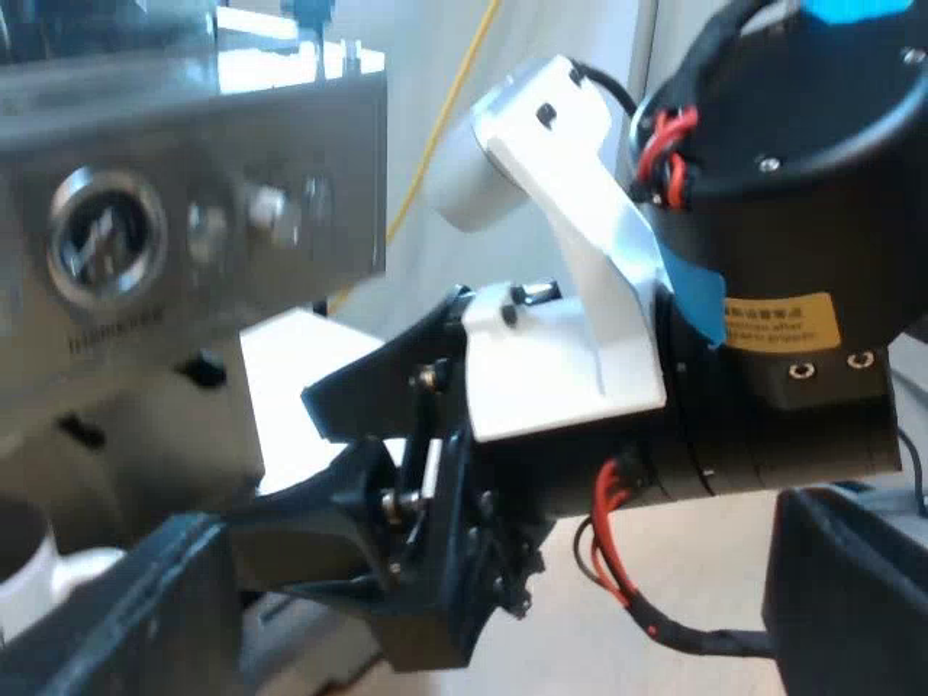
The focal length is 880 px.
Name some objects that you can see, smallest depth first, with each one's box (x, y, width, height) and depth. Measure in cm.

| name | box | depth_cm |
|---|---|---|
| silver espresso machine | [0, 0, 387, 682] | 31.7 |
| white cup | [0, 496, 125, 151] | 35.0 |

